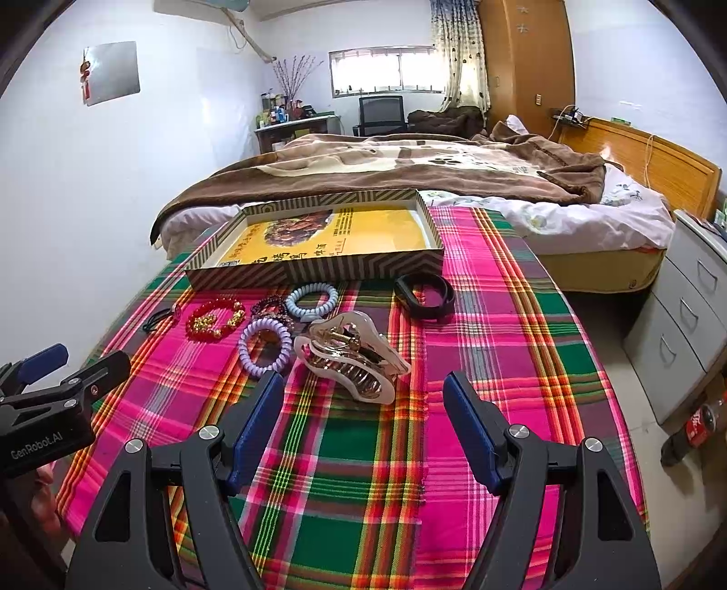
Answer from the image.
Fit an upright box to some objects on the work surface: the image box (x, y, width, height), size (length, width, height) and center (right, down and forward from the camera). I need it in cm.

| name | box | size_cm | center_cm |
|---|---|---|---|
| hair claw clip | [294, 311, 117, 93] | [8.5, 4.0, 4.3] | [-0.9, 4.5, 20.1] |
| purple coil hair tie | [238, 318, 54, 60] | [5.0, 4.5, 2.4] | [-8.4, 4.5, 22.6] |

